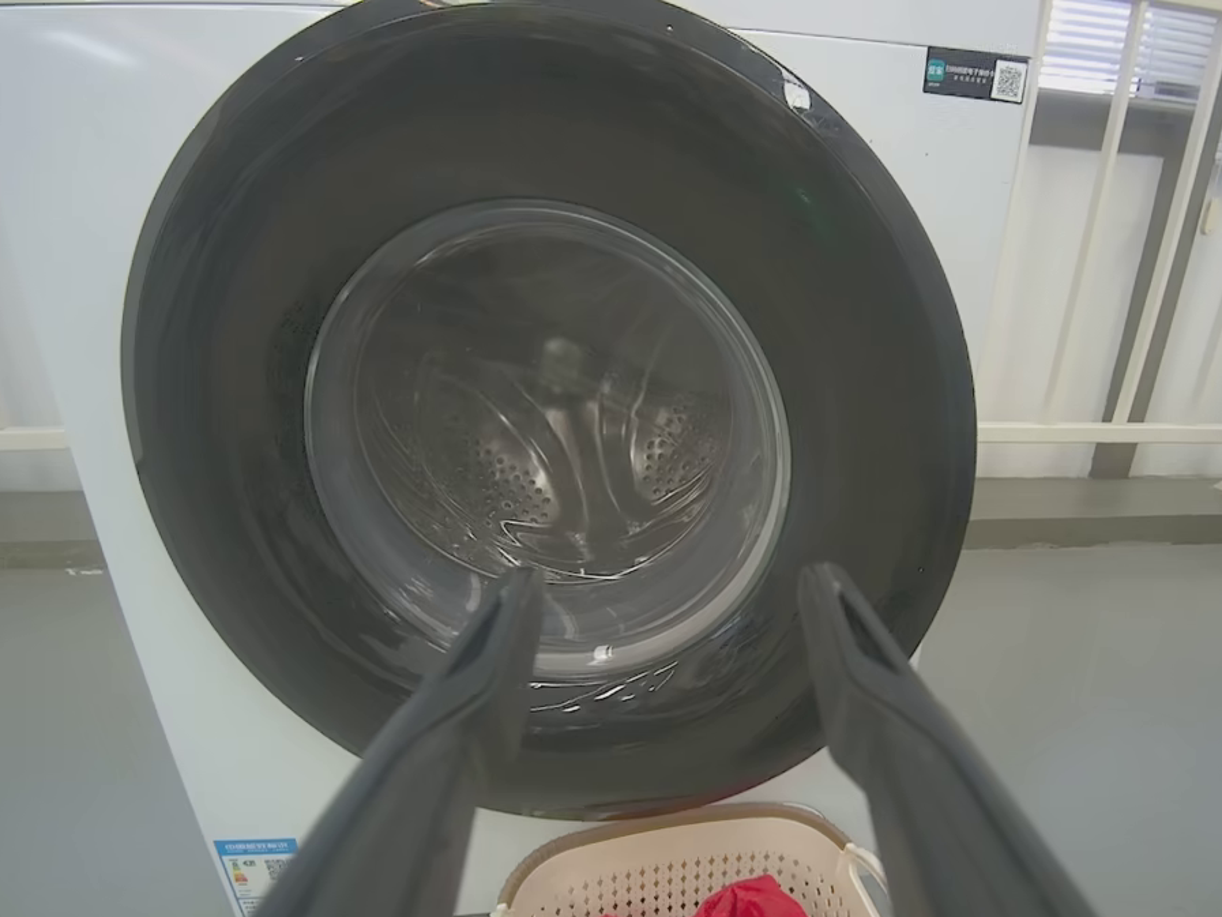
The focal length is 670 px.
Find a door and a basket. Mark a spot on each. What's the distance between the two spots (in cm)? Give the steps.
Door: at (205, 410), depth ≈ 36.6 cm
Basket: at (670, 853), depth ≈ 53.8 cm
Offset across the image ≈ 43.2 cm
Depth offset = 53.8 - 36.6 = 17.2 cm
Distance = √(offset across the image² + depth offset²) = √(43.2² + 17.2²) = 46.5 cm
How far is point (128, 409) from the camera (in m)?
0.358
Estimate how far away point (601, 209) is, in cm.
34.9
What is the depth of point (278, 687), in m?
0.426
